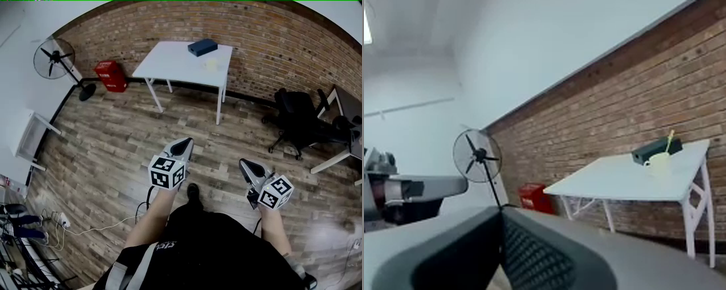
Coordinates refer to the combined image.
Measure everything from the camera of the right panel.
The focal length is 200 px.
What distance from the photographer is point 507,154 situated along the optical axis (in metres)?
2.86

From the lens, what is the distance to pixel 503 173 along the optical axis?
124.54 inches

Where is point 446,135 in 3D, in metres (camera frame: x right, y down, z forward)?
(-1.583, -0.120, 2.985)

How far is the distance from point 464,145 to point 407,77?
5.242 ft

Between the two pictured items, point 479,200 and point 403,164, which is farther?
point 479,200

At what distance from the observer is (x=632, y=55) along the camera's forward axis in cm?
115.3

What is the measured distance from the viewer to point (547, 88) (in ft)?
5.37

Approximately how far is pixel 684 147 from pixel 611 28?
0.78 m

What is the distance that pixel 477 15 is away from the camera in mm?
2106

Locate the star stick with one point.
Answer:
(668, 145)

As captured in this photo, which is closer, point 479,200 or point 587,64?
point 587,64

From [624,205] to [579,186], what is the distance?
26.37 inches

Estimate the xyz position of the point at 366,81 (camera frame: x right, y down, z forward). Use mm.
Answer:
(-2827, -944, 2270)

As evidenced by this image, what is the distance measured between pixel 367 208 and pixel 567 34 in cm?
145.6

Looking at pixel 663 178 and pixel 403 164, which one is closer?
pixel 663 178

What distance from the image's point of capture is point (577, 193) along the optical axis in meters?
1.03

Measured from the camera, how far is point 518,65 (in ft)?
5.98

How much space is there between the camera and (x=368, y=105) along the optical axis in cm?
229.7
